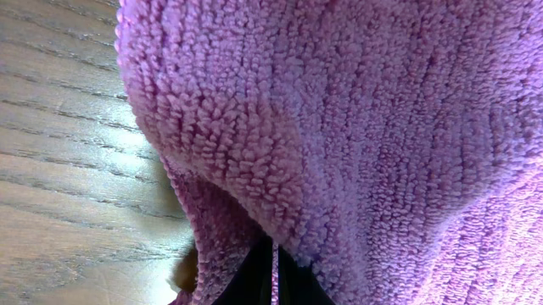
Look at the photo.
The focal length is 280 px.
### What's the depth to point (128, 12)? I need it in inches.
approx. 2.4 in

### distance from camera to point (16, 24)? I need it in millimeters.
approx. 62 mm

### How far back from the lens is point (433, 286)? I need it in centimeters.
approx. 10.9 cm

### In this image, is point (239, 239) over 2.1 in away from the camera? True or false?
true

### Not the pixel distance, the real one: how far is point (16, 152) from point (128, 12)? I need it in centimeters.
approx. 4.9 cm

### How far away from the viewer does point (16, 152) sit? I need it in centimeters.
approx. 7.3 cm

